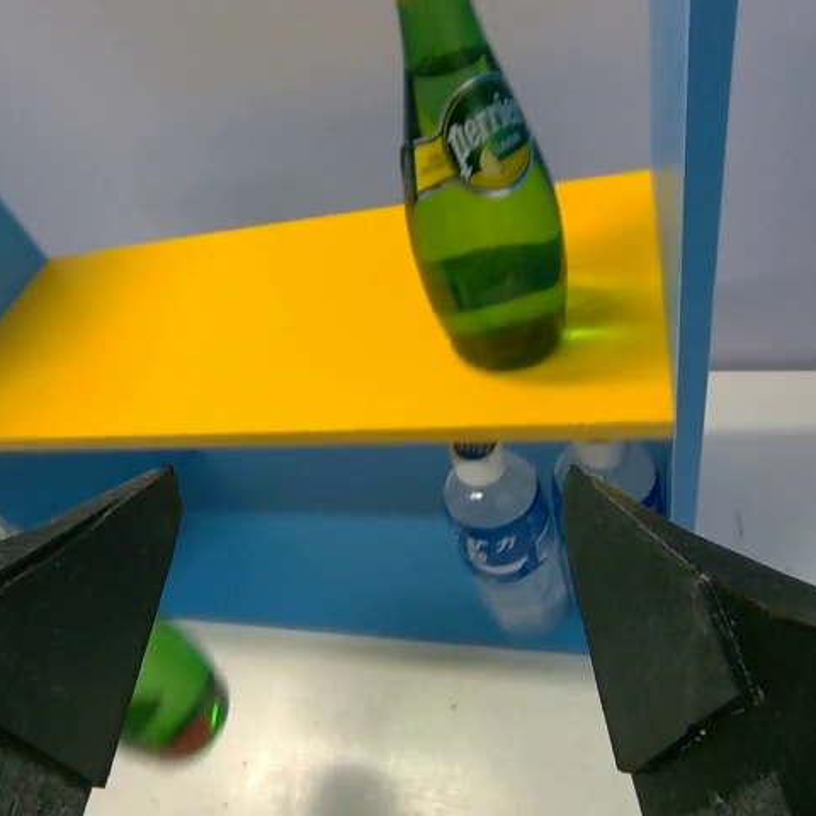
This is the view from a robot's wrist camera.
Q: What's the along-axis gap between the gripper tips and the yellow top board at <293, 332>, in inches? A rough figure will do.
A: 8 inches
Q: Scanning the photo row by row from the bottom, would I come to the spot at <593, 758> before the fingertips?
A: yes
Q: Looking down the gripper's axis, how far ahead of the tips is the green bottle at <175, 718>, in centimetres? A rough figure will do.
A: 2 centimetres
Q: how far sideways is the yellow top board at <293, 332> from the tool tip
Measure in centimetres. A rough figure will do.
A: 6 centimetres to the left
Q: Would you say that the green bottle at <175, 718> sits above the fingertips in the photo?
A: no
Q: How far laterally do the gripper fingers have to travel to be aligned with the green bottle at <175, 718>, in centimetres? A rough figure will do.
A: 11 centimetres to the left
